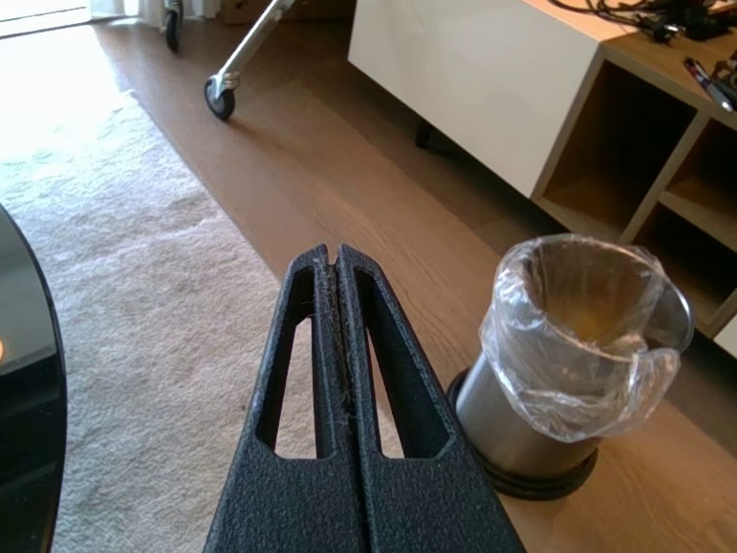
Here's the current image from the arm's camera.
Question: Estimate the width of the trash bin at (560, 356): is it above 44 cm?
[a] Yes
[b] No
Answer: [b]

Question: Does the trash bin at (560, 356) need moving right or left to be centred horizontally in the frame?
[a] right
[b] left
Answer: [b]

